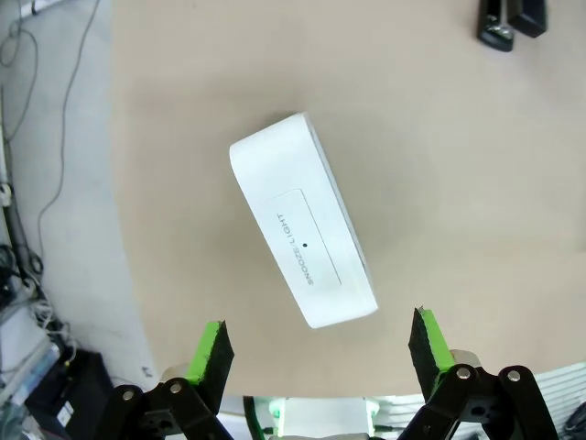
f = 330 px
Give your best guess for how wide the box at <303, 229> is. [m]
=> 0.048
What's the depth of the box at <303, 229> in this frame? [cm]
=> 18.6
